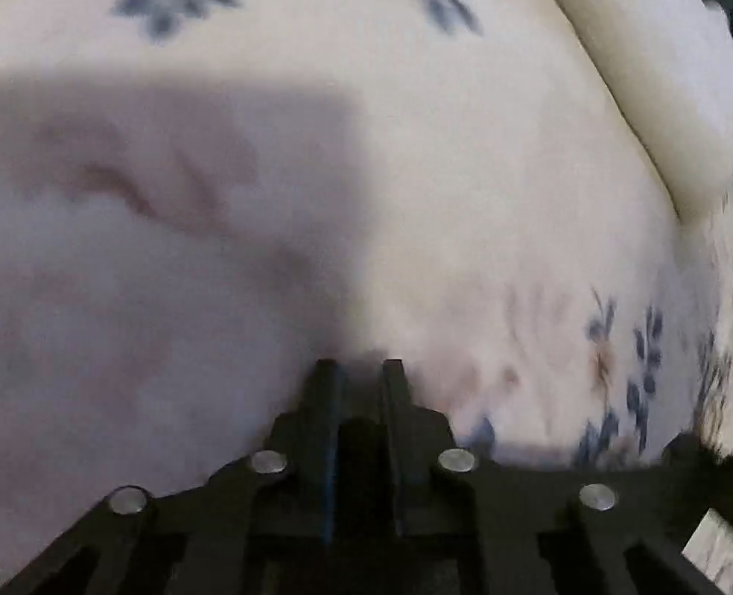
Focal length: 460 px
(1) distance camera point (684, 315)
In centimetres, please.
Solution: Approximately 29 centimetres
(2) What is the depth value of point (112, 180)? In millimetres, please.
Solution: Approximately 82 millimetres
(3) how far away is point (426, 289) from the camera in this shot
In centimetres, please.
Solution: Approximately 13 centimetres
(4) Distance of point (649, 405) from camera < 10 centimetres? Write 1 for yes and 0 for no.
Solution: 0
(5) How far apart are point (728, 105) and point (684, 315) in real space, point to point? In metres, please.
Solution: Approximately 0.16 metres
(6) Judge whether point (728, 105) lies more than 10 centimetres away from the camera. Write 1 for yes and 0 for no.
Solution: 1
